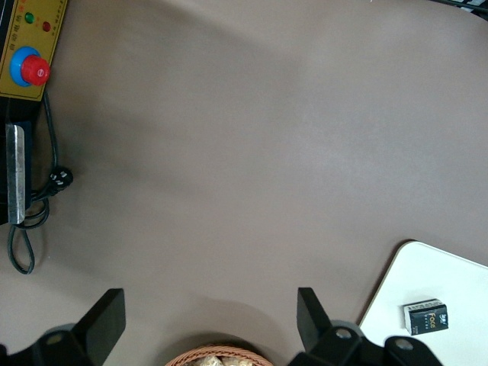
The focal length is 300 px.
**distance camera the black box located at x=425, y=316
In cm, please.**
Somewhere near 52.0cm.

